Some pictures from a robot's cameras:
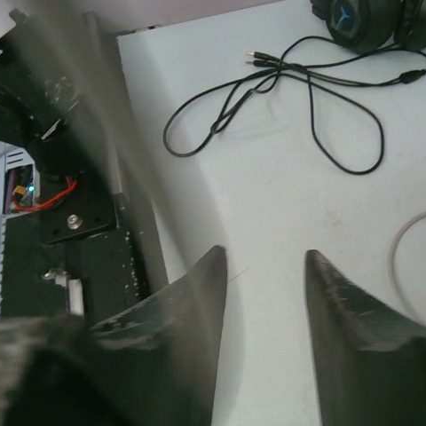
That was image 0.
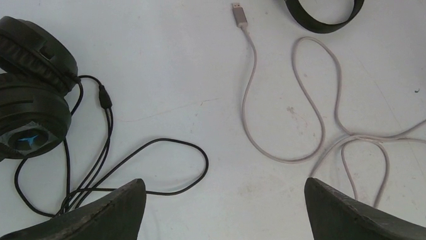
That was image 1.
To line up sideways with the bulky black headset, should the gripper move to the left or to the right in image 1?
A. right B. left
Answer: B
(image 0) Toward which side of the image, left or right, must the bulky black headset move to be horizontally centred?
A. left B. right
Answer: A
